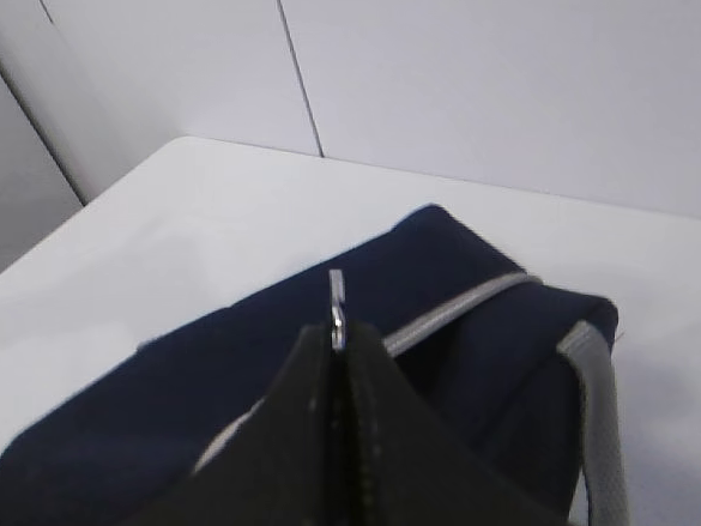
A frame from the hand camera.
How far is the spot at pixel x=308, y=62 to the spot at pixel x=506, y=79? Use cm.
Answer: About 21.0 centimetres apart.
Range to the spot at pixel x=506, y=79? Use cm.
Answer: Roughly 50.8 centimetres.
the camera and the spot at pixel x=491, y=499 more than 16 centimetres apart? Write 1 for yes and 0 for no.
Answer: 0
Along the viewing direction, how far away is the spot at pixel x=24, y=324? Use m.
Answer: The spot at pixel x=24, y=324 sits about 0.589 metres away.
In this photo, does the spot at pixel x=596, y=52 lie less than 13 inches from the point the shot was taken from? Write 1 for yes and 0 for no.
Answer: 0
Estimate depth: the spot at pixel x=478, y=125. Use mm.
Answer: The spot at pixel x=478, y=125 sits about 555 millimetres away.
